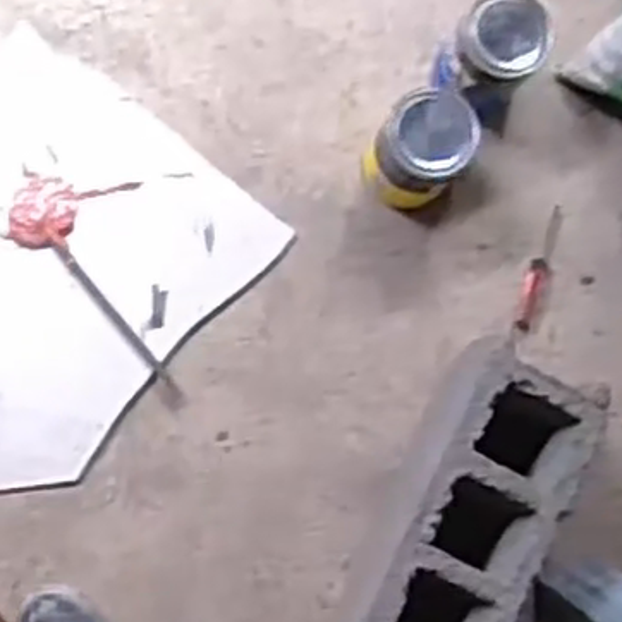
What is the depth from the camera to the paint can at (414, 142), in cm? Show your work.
Opposite edges: (467, 100), (376, 195)
Actual size parallel to the image plane ≈ 15.4 cm
Size in the image = √((467 - 376)² + (195 - 100)²) = 132 px
Focal length ≈ 1140 px
Distance from the camera = focal length × actual size / size in the image = 1140 × 15.4 / 132 = 133.0 cm
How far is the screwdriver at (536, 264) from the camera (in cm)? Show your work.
Opposite edges: (558, 205), (519, 334)
Actual size parallel to the image plane ≈ 16.4 cm
Size in the image = √((558 - 519)² + (334 - 205)²) = 135 px
Distance from the camera = focal length × actual size / size in the image = 1140 × 16.4 / 135 = 138.5 cm
